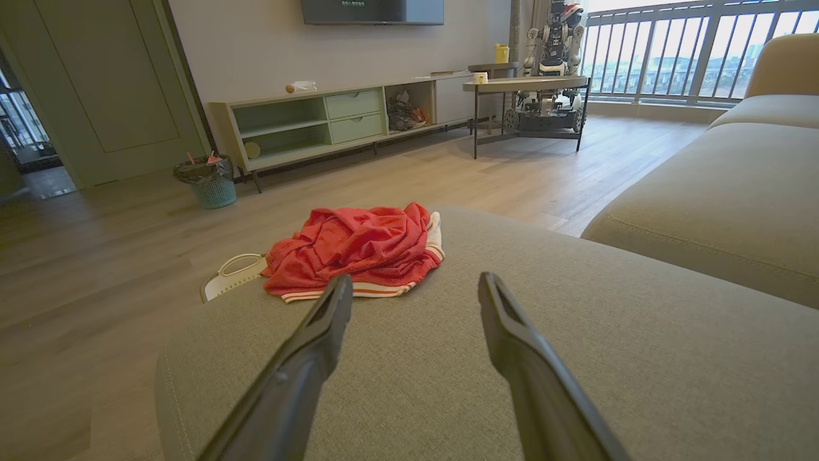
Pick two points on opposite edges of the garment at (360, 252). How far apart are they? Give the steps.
Real size ≈ 21.7 cm
Edges: (265, 258), (442, 247)
Size in the image = √((442 − 265)² + (258 − 247)²) = 177 px
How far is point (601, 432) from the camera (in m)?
0.062
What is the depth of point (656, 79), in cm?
267.9
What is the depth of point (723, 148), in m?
0.787
